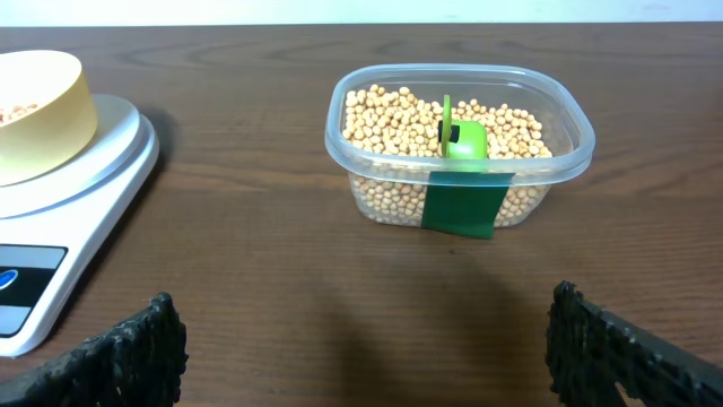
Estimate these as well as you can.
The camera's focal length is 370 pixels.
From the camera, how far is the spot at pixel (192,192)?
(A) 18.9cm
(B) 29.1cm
(B)

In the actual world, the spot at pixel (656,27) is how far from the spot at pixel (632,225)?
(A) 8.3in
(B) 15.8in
(B)

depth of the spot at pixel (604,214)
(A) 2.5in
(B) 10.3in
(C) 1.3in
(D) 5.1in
(B)

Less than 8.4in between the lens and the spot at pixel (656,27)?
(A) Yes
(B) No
(B)

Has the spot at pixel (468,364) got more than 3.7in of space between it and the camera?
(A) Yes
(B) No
(A)

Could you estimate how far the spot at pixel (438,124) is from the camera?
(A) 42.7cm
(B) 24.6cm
(B)

